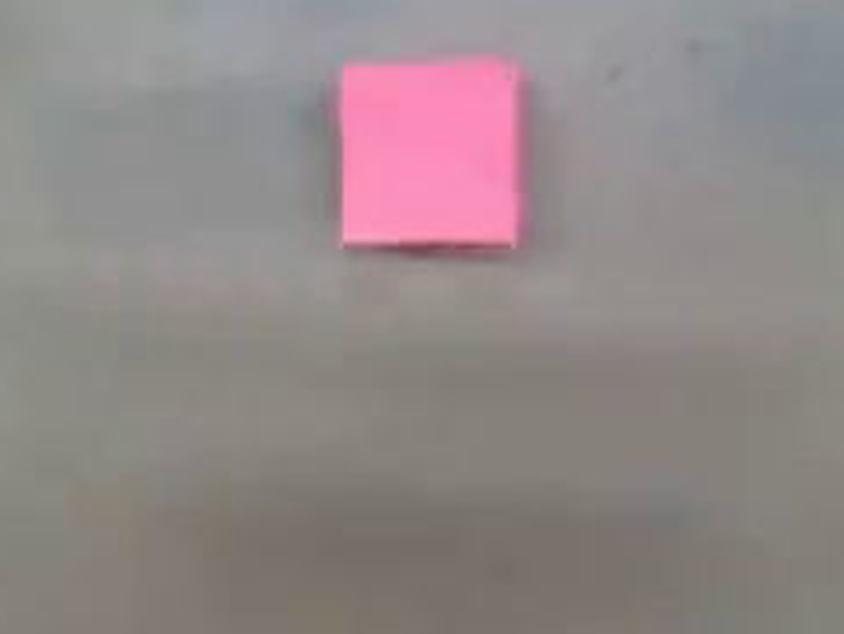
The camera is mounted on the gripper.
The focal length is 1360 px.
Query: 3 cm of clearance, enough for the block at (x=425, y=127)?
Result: No.
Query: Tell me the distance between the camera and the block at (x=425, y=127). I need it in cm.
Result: 46.5
